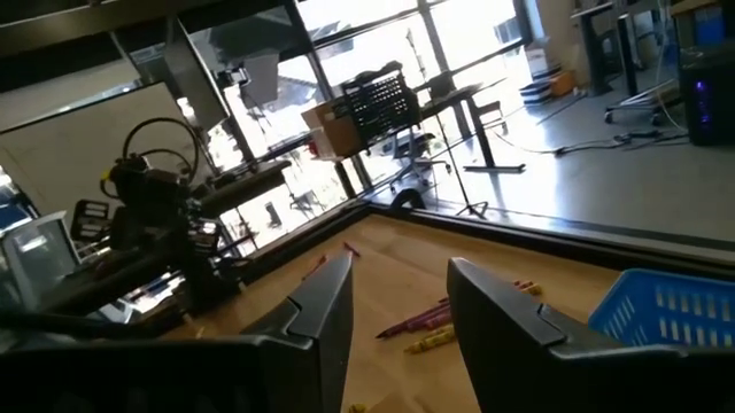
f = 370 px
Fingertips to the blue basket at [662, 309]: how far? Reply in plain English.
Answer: It measures 250 mm.
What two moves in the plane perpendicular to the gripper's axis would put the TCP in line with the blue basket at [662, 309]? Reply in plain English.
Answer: It's 192 mm to the right and 103 mm down.
